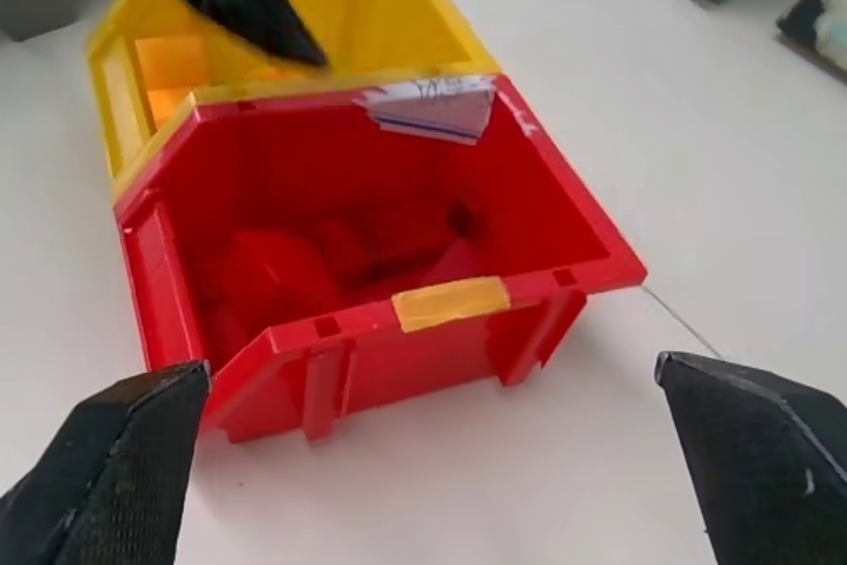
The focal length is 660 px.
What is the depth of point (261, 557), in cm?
23.6
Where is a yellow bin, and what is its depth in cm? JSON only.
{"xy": [371, 2], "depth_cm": 36.2}
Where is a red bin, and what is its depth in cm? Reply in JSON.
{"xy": [349, 264], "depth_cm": 29.7}
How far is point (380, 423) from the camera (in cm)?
27.3
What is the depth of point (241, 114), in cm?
24.9
